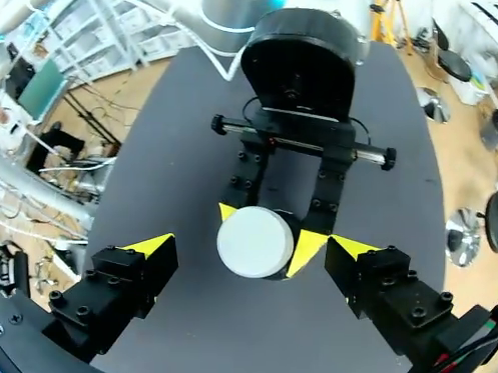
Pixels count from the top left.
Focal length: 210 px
(1) width check, the white cap at column 254, row 237 vs 0.07 metres: is it wider
Options: Yes | No
Solution: No
(2) How far is the white cap at column 254, row 237 from where the picture was taken?
Options: 0.108 metres | 0.474 metres | 0.993 metres | 0.226 metres
Solution: 0.108 metres
